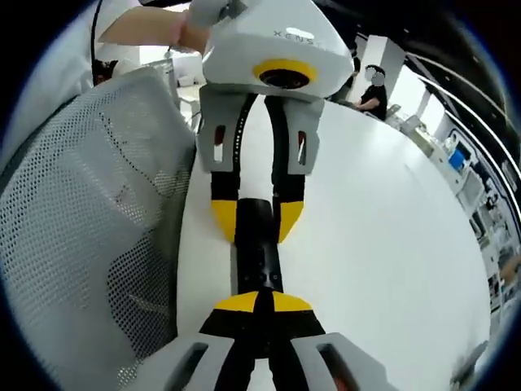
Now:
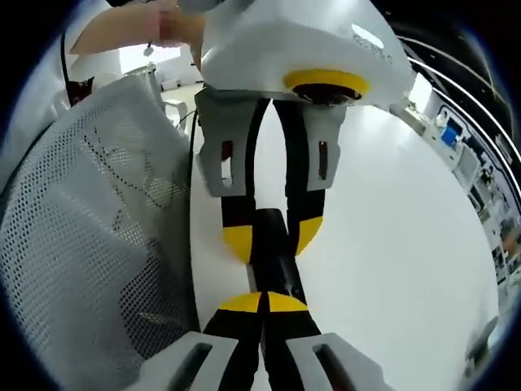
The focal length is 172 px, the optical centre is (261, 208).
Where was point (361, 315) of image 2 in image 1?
[339, 312]
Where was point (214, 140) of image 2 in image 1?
[210, 123]
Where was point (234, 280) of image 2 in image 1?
[216, 257]
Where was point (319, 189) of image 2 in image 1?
[299, 174]
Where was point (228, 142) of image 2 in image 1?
[221, 127]
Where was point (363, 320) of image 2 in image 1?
[341, 318]
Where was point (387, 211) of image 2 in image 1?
[379, 216]
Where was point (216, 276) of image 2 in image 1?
[200, 251]
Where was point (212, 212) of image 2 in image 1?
[206, 194]
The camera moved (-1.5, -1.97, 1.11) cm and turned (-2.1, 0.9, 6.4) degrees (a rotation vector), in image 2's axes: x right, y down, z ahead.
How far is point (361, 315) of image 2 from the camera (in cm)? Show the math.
Match in image 1: (339, 312)
Lens distortion: too large to triangulate
Depth by eye ≈ 12.6 cm
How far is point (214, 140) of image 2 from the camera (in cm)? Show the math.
Match in image 1: (210, 123)
Lens distortion: too large to triangulate
Depth by eye ≈ 8.8 cm
